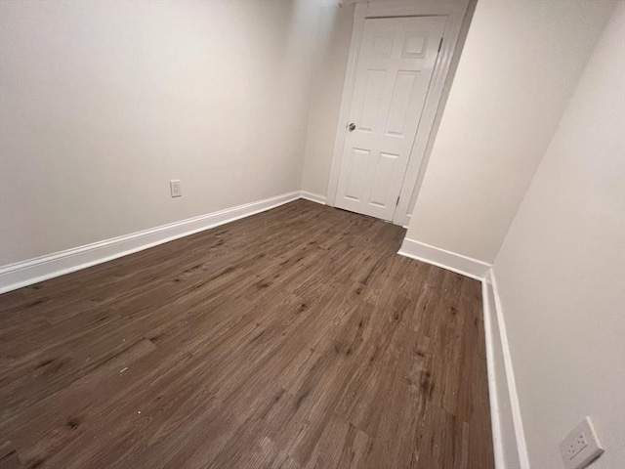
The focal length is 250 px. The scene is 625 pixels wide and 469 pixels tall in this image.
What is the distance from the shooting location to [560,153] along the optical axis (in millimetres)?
1396

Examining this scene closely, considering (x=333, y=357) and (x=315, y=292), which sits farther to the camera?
(x=315, y=292)

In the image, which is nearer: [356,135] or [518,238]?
[518,238]

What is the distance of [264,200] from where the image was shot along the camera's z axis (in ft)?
9.18

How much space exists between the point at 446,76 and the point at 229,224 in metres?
2.50

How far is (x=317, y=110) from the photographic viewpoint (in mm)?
3051

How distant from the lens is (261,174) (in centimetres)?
265

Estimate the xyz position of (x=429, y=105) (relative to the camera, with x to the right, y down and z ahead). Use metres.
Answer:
(1.17, -1.29, 2.48)

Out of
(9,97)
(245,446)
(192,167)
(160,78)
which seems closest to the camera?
(245,446)

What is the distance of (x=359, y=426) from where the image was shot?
35.2 inches

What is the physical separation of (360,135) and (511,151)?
5.07ft

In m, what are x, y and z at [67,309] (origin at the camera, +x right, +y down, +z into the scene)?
(-1.19, 0.36, 1.20)

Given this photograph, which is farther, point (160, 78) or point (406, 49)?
point (406, 49)

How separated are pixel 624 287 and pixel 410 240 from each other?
1606 mm

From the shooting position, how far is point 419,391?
105 cm

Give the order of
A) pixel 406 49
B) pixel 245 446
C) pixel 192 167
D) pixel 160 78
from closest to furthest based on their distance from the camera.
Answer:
1. pixel 245 446
2. pixel 160 78
3. pixel 192 167
4. pixel 406 49

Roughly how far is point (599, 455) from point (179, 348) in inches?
52.4

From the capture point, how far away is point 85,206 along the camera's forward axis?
4.70ft

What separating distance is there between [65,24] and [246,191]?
5.11 ft

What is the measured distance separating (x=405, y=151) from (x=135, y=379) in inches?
112

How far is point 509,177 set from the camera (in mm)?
1772

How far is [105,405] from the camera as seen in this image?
2.80 feet

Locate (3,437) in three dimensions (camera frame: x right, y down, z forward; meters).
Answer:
(-0.92, 0.61, 0.74)
